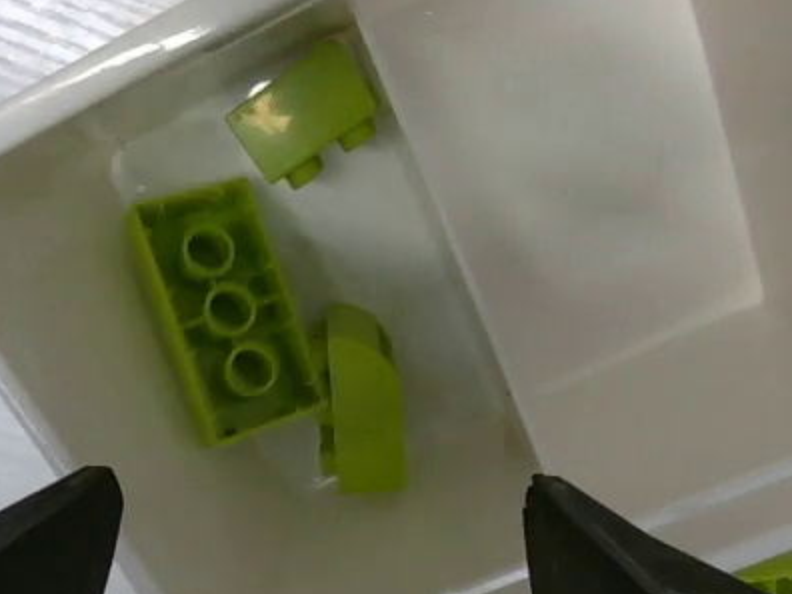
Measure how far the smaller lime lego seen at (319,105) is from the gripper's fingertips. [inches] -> 3.6 inches.
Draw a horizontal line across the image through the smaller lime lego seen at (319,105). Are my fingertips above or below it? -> Below.
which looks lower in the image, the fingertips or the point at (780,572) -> The point at (780,572).
